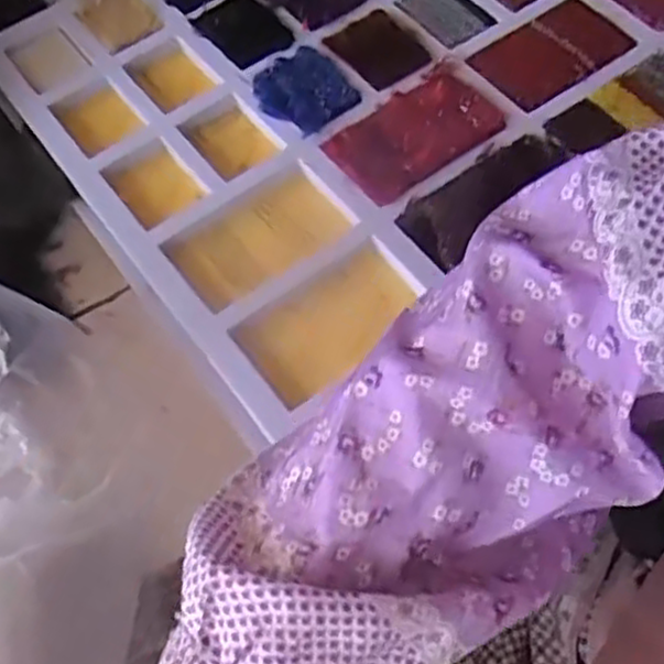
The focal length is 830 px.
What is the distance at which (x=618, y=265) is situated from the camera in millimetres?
239

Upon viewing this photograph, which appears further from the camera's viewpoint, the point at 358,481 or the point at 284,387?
the point at 284,387

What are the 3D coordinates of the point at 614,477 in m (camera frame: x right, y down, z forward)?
(0.095, 0.049, 0.275)

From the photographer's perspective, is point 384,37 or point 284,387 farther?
point 384,37

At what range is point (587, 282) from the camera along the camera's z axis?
26.3 centimetres

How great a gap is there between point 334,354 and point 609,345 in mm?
189

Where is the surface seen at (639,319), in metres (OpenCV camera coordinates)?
(0.087, -0.003, 0.232)

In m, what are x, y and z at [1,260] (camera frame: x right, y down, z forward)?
(-0.192, -0.042, 0.484)

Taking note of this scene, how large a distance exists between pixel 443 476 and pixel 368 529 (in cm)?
2.9

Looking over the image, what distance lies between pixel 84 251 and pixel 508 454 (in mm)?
339

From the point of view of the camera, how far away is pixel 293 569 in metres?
0.259

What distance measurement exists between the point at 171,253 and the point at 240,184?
0.057 metres

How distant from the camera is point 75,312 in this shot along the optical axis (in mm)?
507

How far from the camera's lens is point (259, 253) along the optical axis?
17.45 inches

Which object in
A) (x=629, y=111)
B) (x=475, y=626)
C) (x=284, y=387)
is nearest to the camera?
(x=475, y=626)

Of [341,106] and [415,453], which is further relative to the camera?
[341,106]

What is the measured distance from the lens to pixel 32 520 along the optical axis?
0.338 m

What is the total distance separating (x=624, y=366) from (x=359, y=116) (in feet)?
0.901

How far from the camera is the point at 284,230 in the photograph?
1.471ft

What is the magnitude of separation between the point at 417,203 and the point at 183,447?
0.598 feet

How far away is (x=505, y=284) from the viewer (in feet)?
0.899

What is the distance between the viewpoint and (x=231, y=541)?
0.278m

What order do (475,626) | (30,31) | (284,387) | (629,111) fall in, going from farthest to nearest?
1. (30,31)
2. (629,111)
3. (284,387)
4. (475,626)
